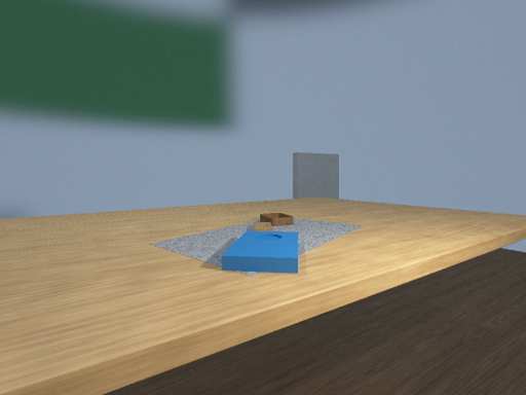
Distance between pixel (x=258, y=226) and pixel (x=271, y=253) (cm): 25.3
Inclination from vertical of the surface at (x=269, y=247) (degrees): 90
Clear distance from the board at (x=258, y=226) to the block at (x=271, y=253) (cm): 6.6
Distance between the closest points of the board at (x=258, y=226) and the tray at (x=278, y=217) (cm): 1.0
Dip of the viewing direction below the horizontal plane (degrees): 5
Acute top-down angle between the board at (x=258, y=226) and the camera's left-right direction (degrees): 88
